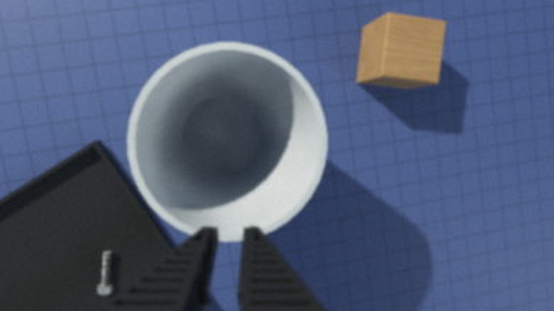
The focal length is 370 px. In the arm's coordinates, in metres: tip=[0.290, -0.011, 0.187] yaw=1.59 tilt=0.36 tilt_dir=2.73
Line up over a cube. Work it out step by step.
Cube: pixel (402, 51)
Where the gripper would land: (217, 163)
Offset right in the image ≈ 0.119 m
Offset up in the image ≈ 0.076 m
Image right, in the arm's axes = (cos(yaw), sin(yaw)) = (cos(1.59), sin(1.59)) = (-0.019, 1.000)
Image up, in the arm's axes = (-sin(yaw), cos(yaw)) = (-1.000, -0.019)
Move = offset right * image right + offset up * image up = 0.119 * (-0.019, 1.000) + 0.076 * (-1.000, -0.019) = (-0.078, 0.118) m
Goal = tip + move = (0.290, -0.011) + (-0.078, 0.118) = (0.212, 0.107) m
Distance to move = sqrt((-0.078)^2 + 0.118^2) = 0.141 m
Already lined up (within 0.02 m)? 0.141 >= 0.02, so no
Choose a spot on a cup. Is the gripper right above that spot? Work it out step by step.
Cup: pixel (226, 140)
Where the gripper would land: (217, 163)
Offset right in the image ≈ 0.006 m
Offset up in the image ≈ 0.017 m
Image right, in the arm's axes = (cos(yaw), sin(yaw)) = (cos(1.59), sin(1.59)) = (-0.019, 1.000)
Image up, in the arm's axes = (-sin(yaw), cos(yaw)) = (-1.000, -0.019)
Move = offset right * image right + offset up * image up = 0.006 * (-0.019, 1.000) + 0.017 * (-1.000, -0.019) = (-0.017, 0.006) m
Goal = tip + move = (0.290, -0.011) + (-0.017, 0.006) = (0.273, -0.005) m
Distance to move = sqrt((-0.017)^2 + 0.006^2) = 0.018 m
Lined up (within 0.02 m)? 0.018 < 0.02, so yes
